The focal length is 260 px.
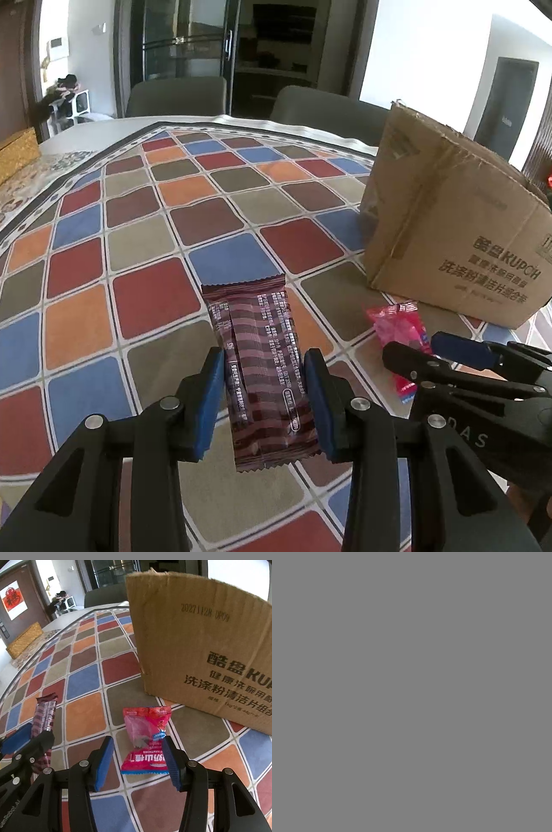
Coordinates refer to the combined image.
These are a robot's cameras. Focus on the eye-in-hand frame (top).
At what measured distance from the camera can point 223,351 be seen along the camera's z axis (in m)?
0.113

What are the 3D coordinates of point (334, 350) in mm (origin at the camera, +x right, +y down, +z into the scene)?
(44, 54, 185)

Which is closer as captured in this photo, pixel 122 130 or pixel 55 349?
pixel 55 349

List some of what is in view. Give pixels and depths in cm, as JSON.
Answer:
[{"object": "striped maroon wafer packet", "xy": [263, 374], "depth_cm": 10.9}, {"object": "checkered tablecloth", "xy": [148, 238], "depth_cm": 24.1}]

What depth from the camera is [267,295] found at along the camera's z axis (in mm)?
133

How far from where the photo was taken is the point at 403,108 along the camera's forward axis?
18.3cm

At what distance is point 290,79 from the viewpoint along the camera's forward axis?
2467 mm

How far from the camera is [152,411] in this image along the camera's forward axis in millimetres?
66

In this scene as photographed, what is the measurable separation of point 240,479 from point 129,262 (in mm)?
202

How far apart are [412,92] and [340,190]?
45.59 inches

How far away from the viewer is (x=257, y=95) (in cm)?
268.1

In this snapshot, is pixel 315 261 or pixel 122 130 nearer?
pixel 315 261

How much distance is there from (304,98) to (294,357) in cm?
69.1

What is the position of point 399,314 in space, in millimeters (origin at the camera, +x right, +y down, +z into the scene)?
(96, 29, 184)

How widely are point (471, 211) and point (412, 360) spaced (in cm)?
11.5

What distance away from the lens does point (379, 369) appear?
0.177 metres

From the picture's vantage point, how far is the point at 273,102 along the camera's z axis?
2.707 m

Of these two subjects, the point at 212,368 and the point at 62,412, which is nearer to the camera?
the point at 212,368
